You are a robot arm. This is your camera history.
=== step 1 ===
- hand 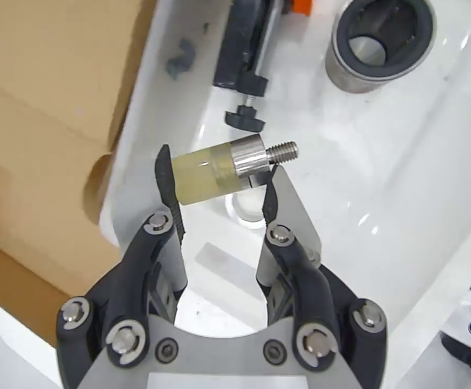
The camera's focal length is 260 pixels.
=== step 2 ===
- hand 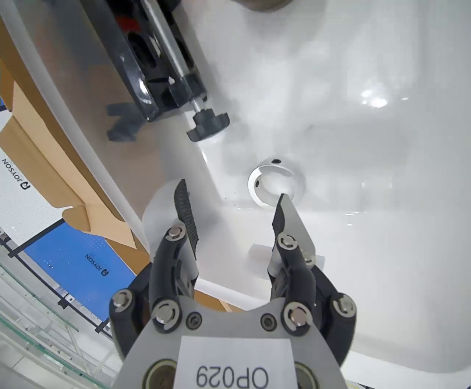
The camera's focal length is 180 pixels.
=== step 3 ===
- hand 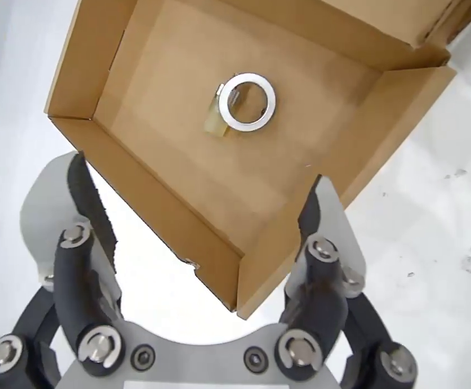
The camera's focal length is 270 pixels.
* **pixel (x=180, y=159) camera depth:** 29.5 cm.
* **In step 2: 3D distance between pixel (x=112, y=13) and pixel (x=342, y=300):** 18.6 cm.
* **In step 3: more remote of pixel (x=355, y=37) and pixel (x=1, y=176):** Pixel (x=1, y=176).
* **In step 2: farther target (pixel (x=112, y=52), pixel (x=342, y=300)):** Pixel (x=112, y=52).
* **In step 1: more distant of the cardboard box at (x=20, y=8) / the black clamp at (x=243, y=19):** The cardboard box.
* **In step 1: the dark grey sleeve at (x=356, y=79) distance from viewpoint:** 14.4 cm.
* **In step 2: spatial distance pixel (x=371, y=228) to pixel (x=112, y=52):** 22.8 cm.
